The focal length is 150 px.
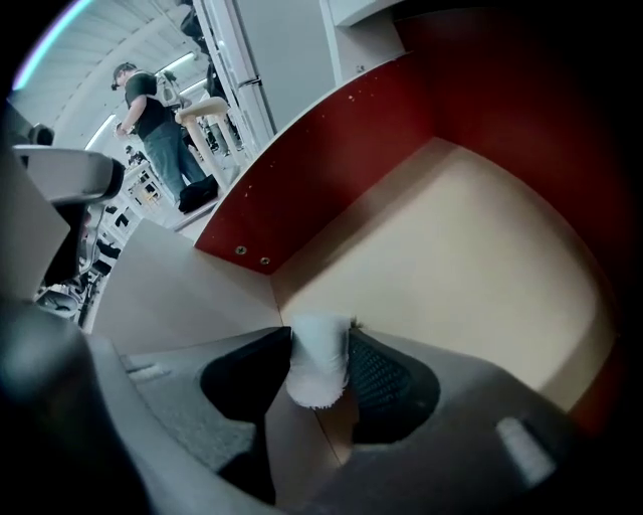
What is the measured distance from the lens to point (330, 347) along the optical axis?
0.305 ft

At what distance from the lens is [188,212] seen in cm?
44.4

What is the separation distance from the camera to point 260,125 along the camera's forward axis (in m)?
0.353

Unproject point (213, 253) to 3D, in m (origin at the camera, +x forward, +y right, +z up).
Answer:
(0.138, -0.106, 0.003)

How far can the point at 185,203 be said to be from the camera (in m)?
0.427

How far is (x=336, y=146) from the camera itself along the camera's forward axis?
119mm

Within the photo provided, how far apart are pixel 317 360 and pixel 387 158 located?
0.196 metres

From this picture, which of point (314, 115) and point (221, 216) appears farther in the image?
point (221, 216)

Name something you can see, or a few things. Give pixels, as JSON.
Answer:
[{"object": "person", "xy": [151, 121]}, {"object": "open desk drawer", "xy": [471, 250]}]

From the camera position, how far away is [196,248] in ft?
0.413

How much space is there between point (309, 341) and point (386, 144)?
0.191 metres

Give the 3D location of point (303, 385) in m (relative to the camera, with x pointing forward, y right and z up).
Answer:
(0.092, -0.010, -0.094)

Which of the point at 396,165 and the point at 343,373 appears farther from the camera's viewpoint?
the point at 396,165

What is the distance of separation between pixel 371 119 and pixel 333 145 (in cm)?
4.7

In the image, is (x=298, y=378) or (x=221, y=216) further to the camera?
(x=221, y=216)

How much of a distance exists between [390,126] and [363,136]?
0.113 ft

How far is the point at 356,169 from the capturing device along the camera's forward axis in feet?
0.456

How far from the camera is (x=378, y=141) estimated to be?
12.5 cm
